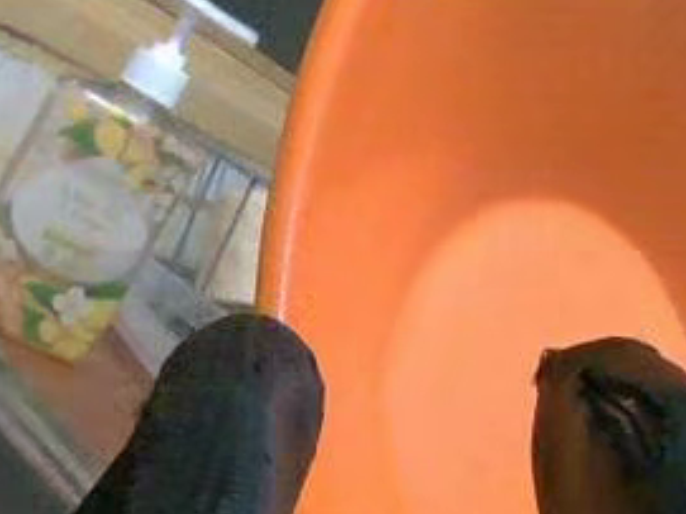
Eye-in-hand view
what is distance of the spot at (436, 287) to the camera Roughly 0.181 m.
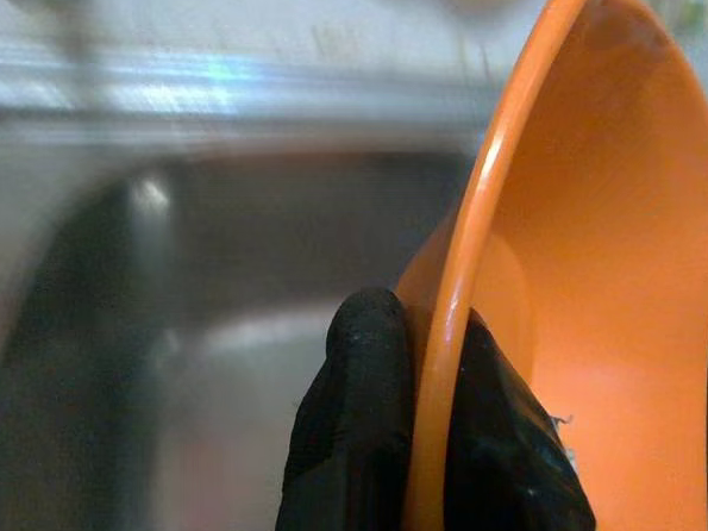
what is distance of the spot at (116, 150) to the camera Roughly 0.289 m.
